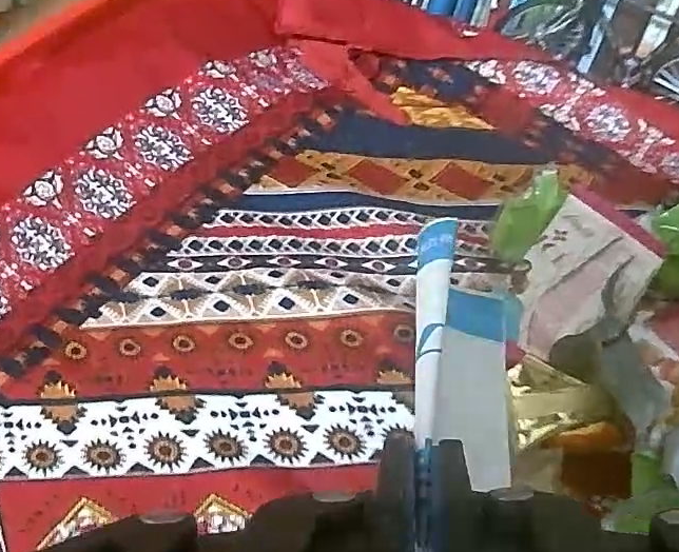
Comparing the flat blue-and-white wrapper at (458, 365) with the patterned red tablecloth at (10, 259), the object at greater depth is the patterned red tablecloth.
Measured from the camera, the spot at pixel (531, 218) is 35 centimeters away.
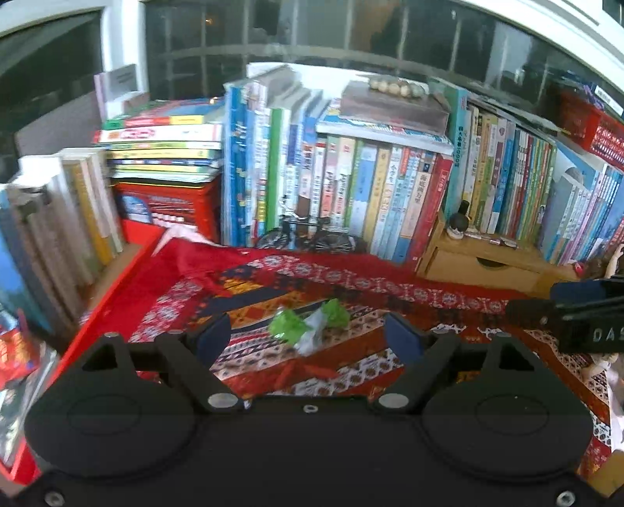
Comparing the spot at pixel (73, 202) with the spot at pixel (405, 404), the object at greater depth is the spot at pixel (73, 202).
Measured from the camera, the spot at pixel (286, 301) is 44 centimeters away.
